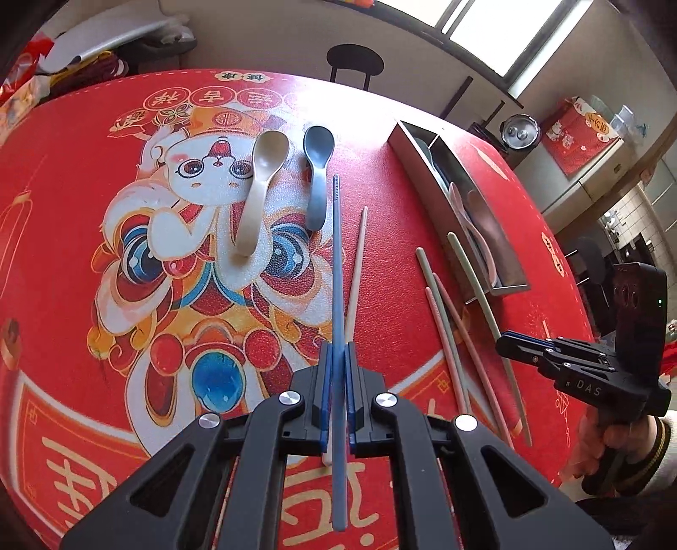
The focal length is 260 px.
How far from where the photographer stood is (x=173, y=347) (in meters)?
0.140

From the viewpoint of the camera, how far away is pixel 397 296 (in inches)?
8.63

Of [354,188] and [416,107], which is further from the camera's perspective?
[416,107]

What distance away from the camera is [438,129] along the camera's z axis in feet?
1.564

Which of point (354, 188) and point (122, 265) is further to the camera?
point (354, 188)

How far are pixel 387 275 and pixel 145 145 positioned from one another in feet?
0.964

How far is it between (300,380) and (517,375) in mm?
270

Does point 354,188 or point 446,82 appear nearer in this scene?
point 354,188

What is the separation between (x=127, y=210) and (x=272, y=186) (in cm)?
13.8

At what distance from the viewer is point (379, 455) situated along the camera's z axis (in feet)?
0.214

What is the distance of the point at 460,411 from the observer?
0.186 metres

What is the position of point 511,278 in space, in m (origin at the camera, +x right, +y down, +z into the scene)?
(0.212, -0.004, 0.265)

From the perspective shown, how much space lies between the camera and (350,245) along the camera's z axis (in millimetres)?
228

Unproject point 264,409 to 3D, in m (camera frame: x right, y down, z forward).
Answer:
(-0.022, 0.039, 0.071)

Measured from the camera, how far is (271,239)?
0.664 feet

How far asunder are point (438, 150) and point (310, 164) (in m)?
0.241

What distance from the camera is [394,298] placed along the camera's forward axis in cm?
21.8
